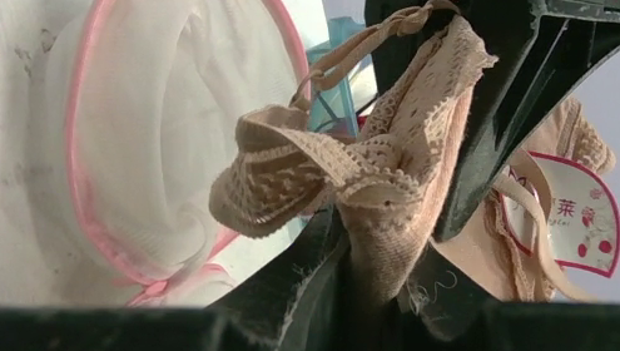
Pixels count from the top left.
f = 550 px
What's the depth to the bag at (159, 130)? 26.6 cm
Please give distance of the bra at (372, 168) from the bag at (159, 130). 19.3 cm
In the actual world, pixel (50, 213) is how far from pixel (484, 85)? 21.7 cm
Is the distance from the camera to pixel (46, 148) smaller than the distance from the camera to the bra at (372, 168)? Answer yes or no. no
Compute the depth of pixel (385, 134) in camera coordinates. 10.2 cm
Can you tell how far pixel (119, 179) is from the camera? 25.3 cm
Is pixel (362, 288) nearer the camera than pixel (484, 85), or is it the reverse? pixel (362, 288)
